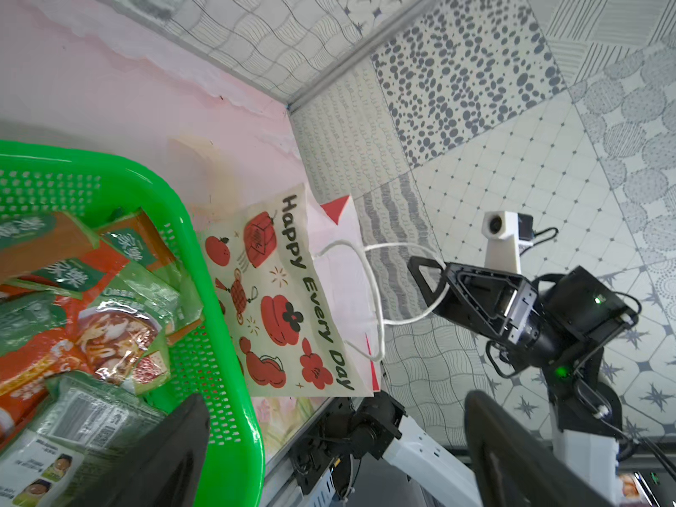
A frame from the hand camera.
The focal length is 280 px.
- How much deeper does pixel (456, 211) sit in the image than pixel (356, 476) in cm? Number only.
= 12.2
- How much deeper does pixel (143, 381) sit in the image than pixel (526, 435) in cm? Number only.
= 21.0
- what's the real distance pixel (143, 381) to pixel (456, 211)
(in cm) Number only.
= 66.4
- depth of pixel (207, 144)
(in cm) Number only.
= 52.3
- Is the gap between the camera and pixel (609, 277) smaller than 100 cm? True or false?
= true
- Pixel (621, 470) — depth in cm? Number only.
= 56.2
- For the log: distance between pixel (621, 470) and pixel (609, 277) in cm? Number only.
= 34.8
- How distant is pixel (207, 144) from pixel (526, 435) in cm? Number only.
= 58.4
